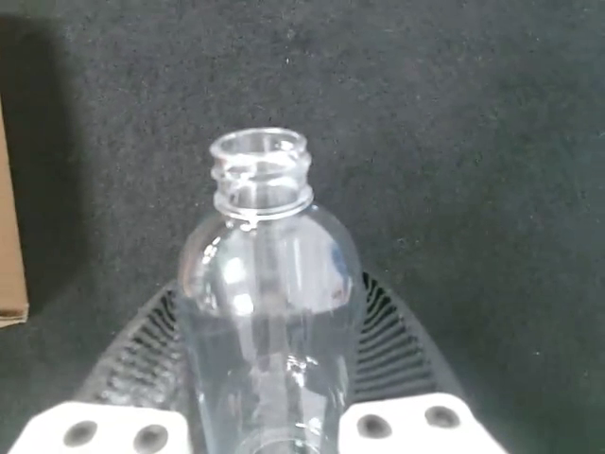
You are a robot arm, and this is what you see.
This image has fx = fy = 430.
Operator: Distance from the surface at 162,425 to the surface at 305,58? Use a full sentence.
Robot: As the crow flies, the surface at 305,58 to the surface at 162,425 is 6.7 in.
Operator: Depth-wise, the surface at 456,421 or the surface at 467,191: which comes first? Use a full sentence.
Robot: Between the surface at 456,421 and the surface at 467,191, the one closer to the camera is the surface at 456,421.
Operator: How far are the surface at 467,191 and the surface at 456,421 from each other? Use a full sentence.
Robot: The distance of the surface at 467,191 from the surface at 456,421 is about 5.0 in.
